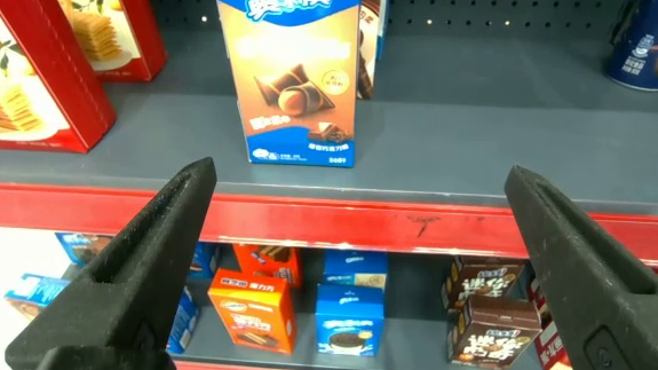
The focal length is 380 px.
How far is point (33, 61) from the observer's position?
0.25 meters

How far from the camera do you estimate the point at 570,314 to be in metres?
0.09

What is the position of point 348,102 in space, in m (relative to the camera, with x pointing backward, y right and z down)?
(-0.252, 0.013, -0.055)

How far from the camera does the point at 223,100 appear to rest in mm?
359

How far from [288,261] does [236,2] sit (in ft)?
1.39

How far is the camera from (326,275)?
1.718 feet

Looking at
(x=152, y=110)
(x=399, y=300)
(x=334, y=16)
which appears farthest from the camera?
(x=399, y=300)

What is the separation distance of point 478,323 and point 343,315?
0.17m

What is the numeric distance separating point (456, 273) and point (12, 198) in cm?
51.9

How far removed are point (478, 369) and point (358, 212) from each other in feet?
1.37

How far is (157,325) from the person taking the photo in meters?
0.08

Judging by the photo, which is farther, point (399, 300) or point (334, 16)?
point (399, 300)

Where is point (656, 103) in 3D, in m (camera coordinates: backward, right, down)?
(-0.352, 0.309, -0.077)

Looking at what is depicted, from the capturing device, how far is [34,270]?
62.7cm

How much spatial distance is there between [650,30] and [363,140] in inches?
11.21

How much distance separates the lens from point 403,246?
27.8 cm

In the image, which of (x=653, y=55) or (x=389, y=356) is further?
(x=389, y=356)

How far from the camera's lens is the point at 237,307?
47.5 centimetres

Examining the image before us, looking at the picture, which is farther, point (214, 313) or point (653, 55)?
point (214, 313)

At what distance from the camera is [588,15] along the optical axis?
46.0 cm

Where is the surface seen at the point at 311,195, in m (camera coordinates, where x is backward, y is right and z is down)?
(-0.271, -0.012, 0.007)

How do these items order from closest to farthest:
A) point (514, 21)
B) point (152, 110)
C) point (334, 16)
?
point (334, 16) < point (152, 110) < point (514, 21)

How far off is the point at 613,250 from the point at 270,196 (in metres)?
0.22
